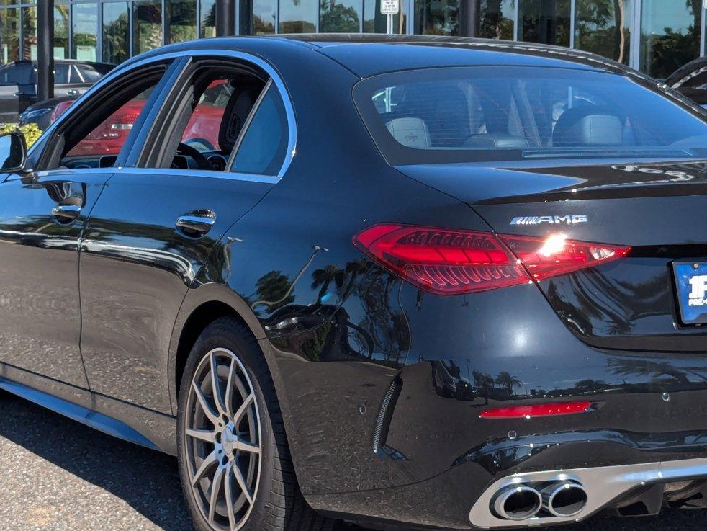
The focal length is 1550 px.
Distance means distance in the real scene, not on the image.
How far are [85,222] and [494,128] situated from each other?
65.0 inches

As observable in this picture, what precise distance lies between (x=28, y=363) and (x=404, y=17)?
30470 millimetres

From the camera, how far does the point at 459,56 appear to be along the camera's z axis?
503 cm

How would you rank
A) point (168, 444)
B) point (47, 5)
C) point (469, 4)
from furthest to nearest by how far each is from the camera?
point (47, 5) → point (469, 4) → point (168, 444)

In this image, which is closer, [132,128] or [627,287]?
[627,287]

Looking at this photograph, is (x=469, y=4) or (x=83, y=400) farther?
(x=469, y=4)

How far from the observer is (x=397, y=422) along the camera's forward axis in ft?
12.9

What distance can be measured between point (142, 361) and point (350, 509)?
48.8 inches

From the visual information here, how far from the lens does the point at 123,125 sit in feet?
20.7

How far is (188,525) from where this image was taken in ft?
16.6

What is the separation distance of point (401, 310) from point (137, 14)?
40643mm

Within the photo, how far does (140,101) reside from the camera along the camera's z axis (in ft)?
19.8

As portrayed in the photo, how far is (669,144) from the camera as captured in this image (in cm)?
473

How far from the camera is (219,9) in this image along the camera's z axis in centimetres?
2507

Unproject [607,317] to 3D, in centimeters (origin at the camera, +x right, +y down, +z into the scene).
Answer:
(64, 13, 388)

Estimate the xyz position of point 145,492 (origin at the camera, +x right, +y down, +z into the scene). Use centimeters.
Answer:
(-73, 80, 548)

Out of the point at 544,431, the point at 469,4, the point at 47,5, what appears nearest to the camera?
the point at 544,431

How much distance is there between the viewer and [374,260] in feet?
13.2

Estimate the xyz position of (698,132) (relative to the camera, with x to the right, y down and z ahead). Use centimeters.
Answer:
(110, -42, 491)

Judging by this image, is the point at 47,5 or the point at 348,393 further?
the point at 47,5

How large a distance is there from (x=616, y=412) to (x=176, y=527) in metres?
1.77

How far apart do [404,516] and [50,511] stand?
1.68 metres

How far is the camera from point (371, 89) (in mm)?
4628
